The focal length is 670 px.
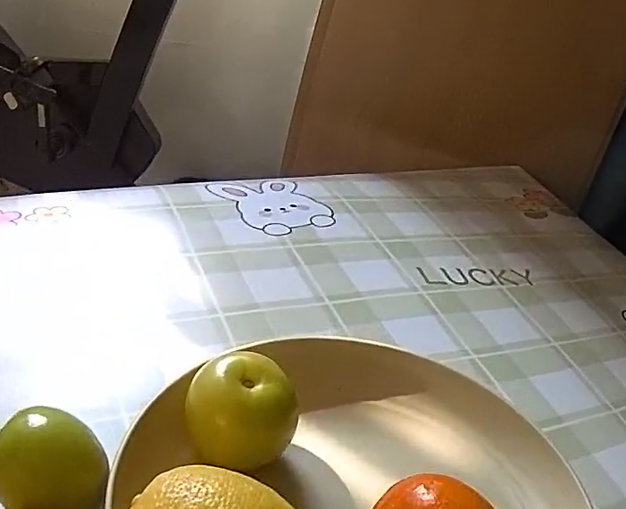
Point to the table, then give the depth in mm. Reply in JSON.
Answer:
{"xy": [94, 291], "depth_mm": 354}

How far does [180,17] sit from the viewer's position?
1228 mm

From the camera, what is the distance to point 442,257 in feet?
1.48

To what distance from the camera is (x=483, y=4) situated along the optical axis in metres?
0.57

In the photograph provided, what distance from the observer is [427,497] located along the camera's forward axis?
0.14 metres

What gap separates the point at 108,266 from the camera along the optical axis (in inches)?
14.81

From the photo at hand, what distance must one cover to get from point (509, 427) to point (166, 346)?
170mm

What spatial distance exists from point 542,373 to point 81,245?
0.928ft

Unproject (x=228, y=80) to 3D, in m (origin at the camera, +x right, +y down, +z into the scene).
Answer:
(-0.181, -0.358, 1.341)

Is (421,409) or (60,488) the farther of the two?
(421,409)

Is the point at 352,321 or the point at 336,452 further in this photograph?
the point at 352,321

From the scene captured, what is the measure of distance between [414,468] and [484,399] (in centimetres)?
4.7

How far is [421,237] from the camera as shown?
46.9 centimetres

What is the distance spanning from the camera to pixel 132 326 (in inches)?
13.18

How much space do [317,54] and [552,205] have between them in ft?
0.85

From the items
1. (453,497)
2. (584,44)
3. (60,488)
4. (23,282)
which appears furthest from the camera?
(584,44)

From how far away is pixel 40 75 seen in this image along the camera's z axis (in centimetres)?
81.3

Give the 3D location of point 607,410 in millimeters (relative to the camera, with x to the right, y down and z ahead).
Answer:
(165, 85, 343)
